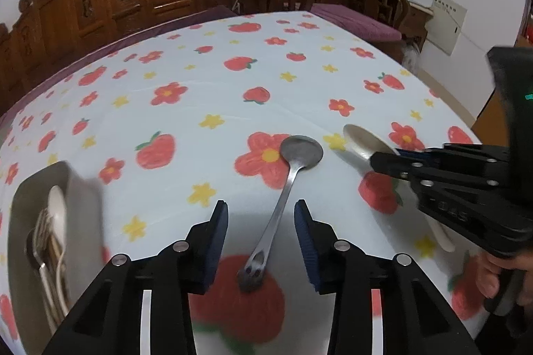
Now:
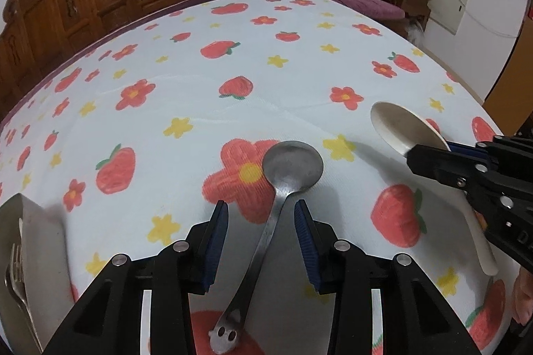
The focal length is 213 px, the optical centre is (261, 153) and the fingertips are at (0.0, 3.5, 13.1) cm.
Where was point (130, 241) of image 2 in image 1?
[171, 205]
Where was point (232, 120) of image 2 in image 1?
[255, 118]
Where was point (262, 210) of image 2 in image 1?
[280, 180]
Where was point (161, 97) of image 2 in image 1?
[193, 97]
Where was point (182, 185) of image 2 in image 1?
[217, 162]
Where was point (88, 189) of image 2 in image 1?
[128, 166]
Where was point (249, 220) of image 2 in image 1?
[270, 187]
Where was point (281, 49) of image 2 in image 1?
[291, 67]
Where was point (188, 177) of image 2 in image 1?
[221, 157]
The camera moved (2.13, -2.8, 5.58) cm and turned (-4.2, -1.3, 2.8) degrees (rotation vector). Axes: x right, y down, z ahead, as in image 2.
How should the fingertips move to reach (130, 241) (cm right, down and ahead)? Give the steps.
Same point in image 1: (171, 205)
Lens distortion: too large to triangulate
Estimated depth: about 12.5 cm
Right of the camera: about -9.7 cm
Down from the camera: about 6.5 cm
Offset = (right, down, depth) - fingertips = (-9.7, 6.5, 12.5) - (0.0, 3.5, 13.1) = (-9.7, 3.0, -0.6) cm
Would closing now pinch that exact spot? no
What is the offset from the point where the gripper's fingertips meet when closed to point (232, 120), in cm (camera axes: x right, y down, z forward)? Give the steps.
Same point in image 1: (255, 118)
Lens distortion: small
With the camera's turn undone = (255, 118) rotated by (4.2, 1.3, -2.8) degrees = (258, 102)
Shift in x = 258 - 232 = 26 px
Pixels from centre = 258 - 261 = -3 px
Depth = (focal length * move right - pixels from centre * move ahead) / shift = (213 * 2.13 - (-3) * 5.58) / 26 = (453.69 - (-16.74)) / 26 = 470.43 / 26 = 18.1 cm
Right of the camera: about -2.6 cm
Down from the camera: about -2.9 cm
Offset = (right, down, depth) - fingertips = (-2.6, -2.9, 18.1) - (0.0, 3.5, 13.1) = (-2.6, -6.4, 5.0) cm
Would closing now pinch that exact spot? no
